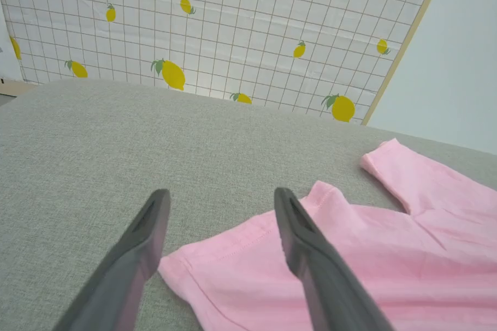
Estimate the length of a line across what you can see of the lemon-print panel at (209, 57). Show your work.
True size ≈ 124.8 cm
Edge pixels: (21, 57), (400, 57)
Size in pixels = 400 - 21 = 379 px
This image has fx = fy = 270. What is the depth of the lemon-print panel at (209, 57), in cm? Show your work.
Depth = focal length · true size / size in pixels = 270 · 124.8 / 379 = 88.9 cm
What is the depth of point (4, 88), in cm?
102.4
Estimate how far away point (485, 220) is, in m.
0.24
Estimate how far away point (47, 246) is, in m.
0.19
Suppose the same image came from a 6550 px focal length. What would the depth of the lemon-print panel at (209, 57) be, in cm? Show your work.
Depth = focal length · true size / size in pixels = 6550 · 124.8 / 379 = 2156.8 cm
